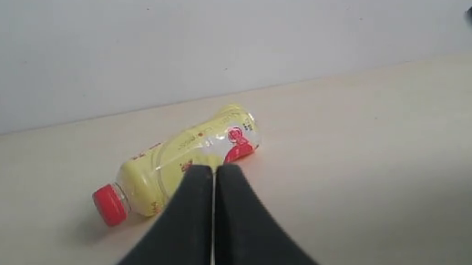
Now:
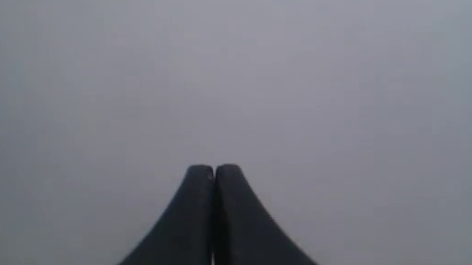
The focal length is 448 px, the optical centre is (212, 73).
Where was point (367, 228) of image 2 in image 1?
out of view
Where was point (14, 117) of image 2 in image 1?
out of view
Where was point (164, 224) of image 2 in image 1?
on the gripper
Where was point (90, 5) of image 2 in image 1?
out of view
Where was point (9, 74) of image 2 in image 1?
out of view
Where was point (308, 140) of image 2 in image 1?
out of view
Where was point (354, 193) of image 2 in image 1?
out of view
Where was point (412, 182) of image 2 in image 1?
out of view
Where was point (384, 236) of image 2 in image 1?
out of view
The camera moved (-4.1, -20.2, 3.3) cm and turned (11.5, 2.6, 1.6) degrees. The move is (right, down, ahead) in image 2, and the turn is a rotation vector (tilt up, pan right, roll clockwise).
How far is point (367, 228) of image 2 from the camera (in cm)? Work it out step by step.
Same point in image 1: out of view, so can't triangulate
Depth ≈ 59.9 cm
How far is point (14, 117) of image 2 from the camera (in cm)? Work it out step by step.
Same point in image 1: out of view, so can't triangulate
Depth ≈ 57.9 cm
